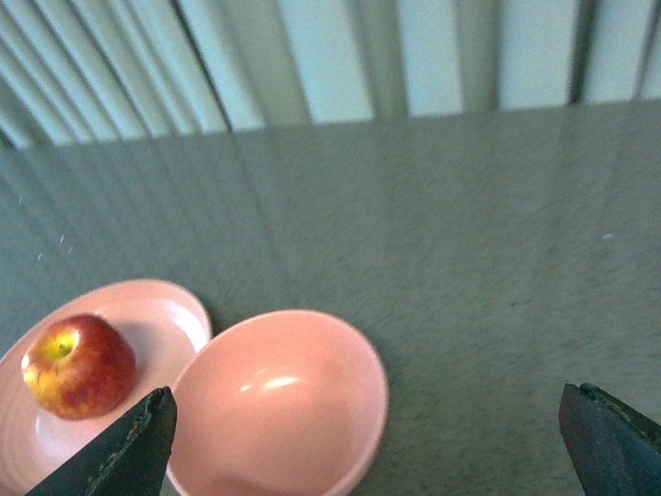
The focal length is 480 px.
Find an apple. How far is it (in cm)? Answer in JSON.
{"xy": [77, 365], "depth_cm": 33.0}
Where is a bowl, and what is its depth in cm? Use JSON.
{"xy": [279, 416], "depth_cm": 32.2}
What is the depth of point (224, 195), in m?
0.54
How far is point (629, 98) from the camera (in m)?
0.48
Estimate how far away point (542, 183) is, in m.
0.43
